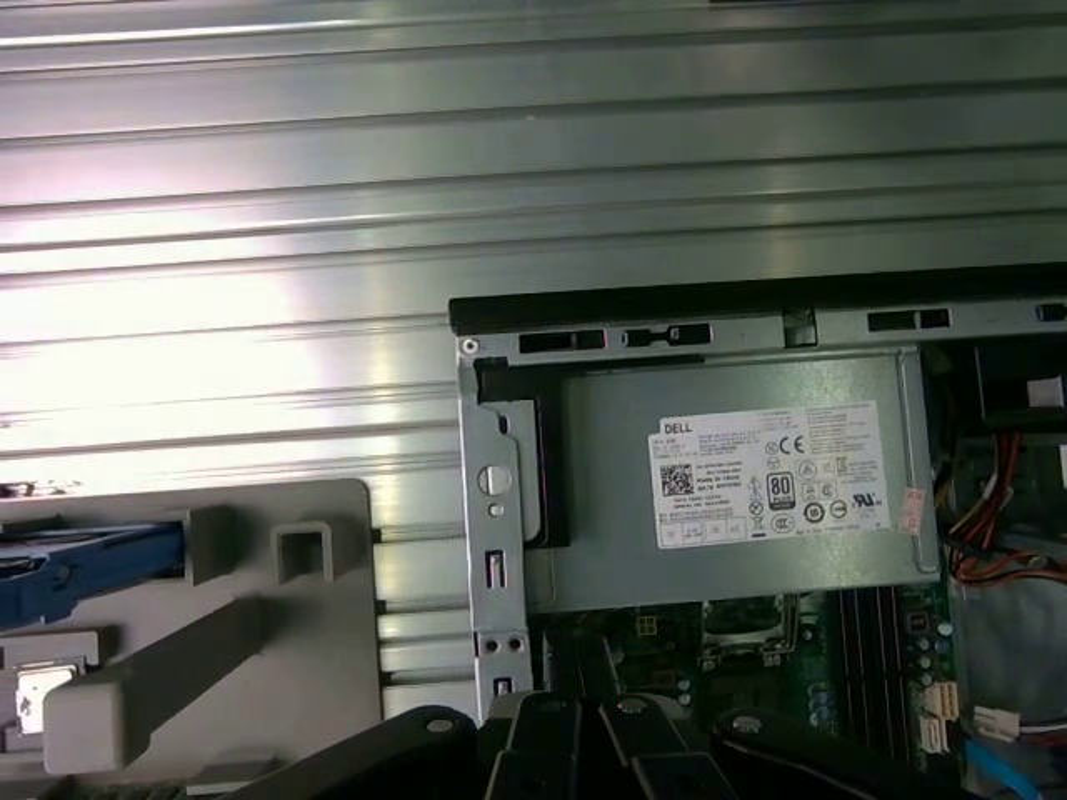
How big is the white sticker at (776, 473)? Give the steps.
Real span ≈ 7.7 cm
Edges: (652, 485), (883, 464)
Span in the image = √((883 - 652)² + (485 - 464)²) = 232 px
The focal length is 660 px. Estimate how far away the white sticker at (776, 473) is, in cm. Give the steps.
Depth = focal length · real span / span in the image = 660 · 7.7 / 232 = 21.9 cm
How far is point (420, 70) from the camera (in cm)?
38.3
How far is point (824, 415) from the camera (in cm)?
21.8
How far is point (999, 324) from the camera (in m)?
0.211
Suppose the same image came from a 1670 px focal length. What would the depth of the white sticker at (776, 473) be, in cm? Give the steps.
Depth = focal length · real span / span in the image = 1670 · 7.7 / 232 = 55.4 cm
